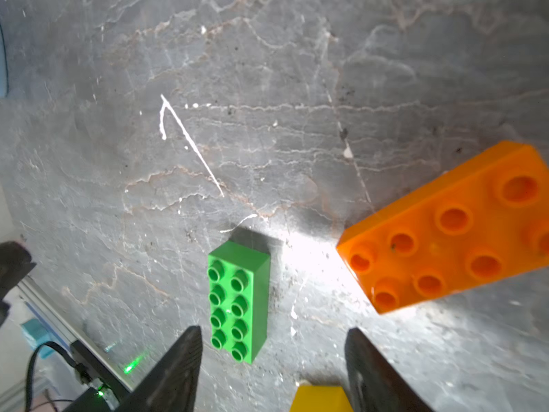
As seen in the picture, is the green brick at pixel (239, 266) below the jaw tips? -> No
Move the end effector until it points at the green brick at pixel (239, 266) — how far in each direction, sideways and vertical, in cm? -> 2 to the left, 1 up
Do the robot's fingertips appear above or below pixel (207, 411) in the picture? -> Above
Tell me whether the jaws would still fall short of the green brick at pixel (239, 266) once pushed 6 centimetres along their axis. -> No
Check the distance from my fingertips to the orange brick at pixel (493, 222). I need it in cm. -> 8
